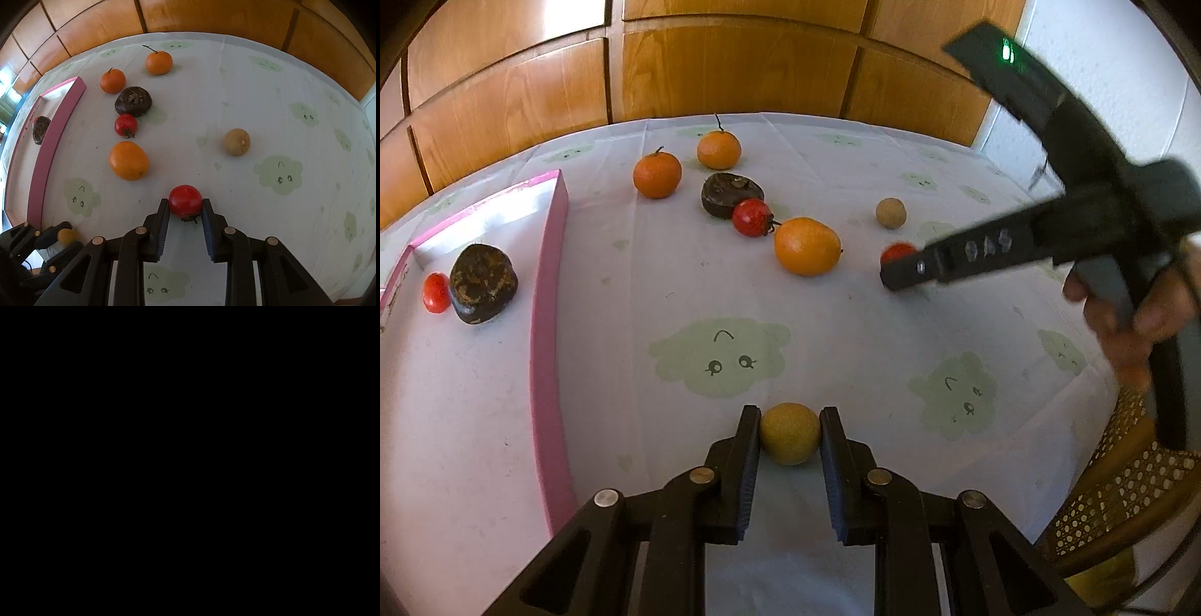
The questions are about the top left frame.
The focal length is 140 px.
Is the red tomato at (185,200) more than 0.05 m wide, edge to edge?
Answer:
No.
The red tomato at (185,200) — depth? (Unit: meters) Number only.
Answer:
0.105
